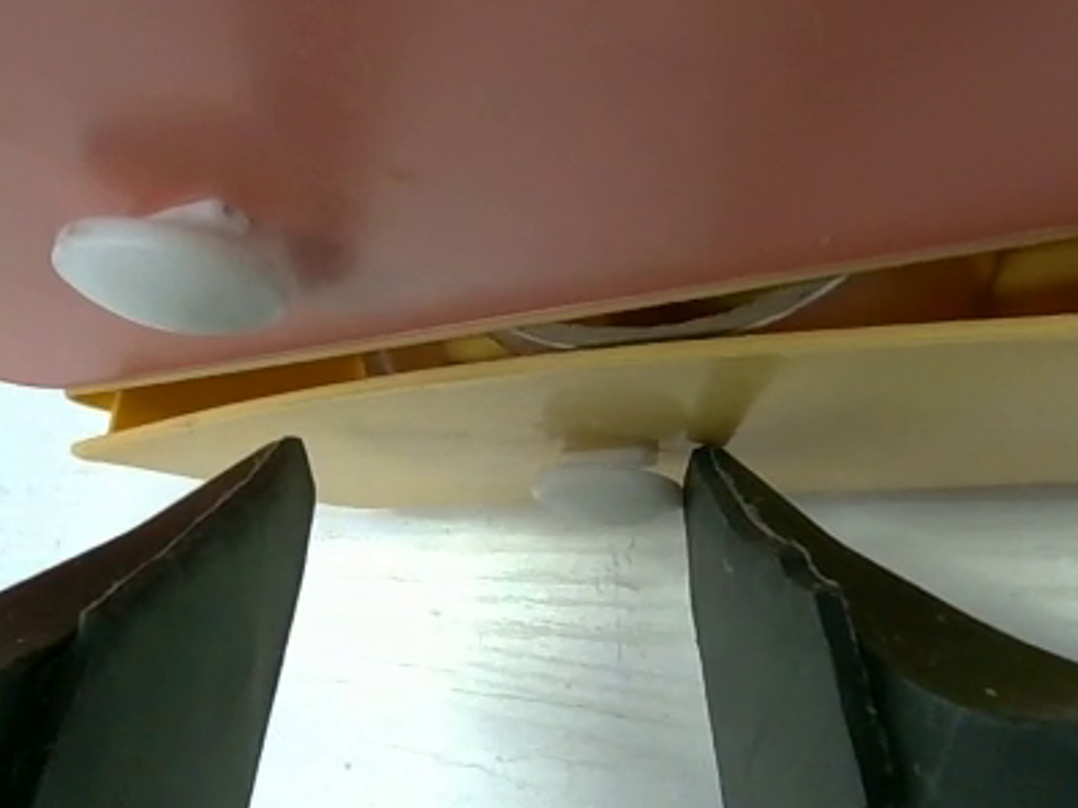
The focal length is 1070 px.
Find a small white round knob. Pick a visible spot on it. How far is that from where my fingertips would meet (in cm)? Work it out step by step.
Where the fingertips would meet: at (494, 475), depth ~ 14.9 cm
Small white round knob: at (186, 270), depth ~ 9.4 cm
Ahead = object depth - fingertip depth = 9.4 - 14.9 = -5.5 cm
Right of the fingertips ~ -2.5 cm
Down from the fingertips ~ -2.4 cm
Straight-line distance = sqrt(ahead**2 + right**2 + down**2) = sqrt((-5.5)**2 + (-2.5)**2 + (-2.4)**2) = 6.5 cm
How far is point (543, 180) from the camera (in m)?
0.089
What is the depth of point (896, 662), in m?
0.077
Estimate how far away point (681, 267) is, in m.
0.103
